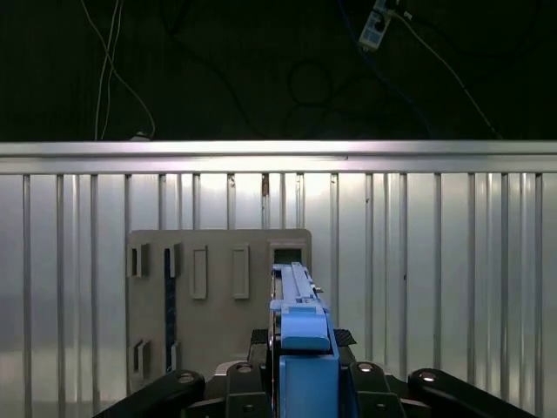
From where this photo was taken, how far away is pixel (278,132)? Measure in millimeters. No need to be exact.
1231 mm

Depth estimate for pixel (218,181), please. Measure in millimeters. No need to be exact.
399 mm

What's the depth to pixel (190,111)? Measure in millimeters. No need to be exact.
1235 mm

Depth of pixel (261,219) from the viewer? Measure in millimeters. No need to be exact.
398 mm

Check: pixel (96,273) nearer than 200 mm to camera? Reply YES or NO.
NO

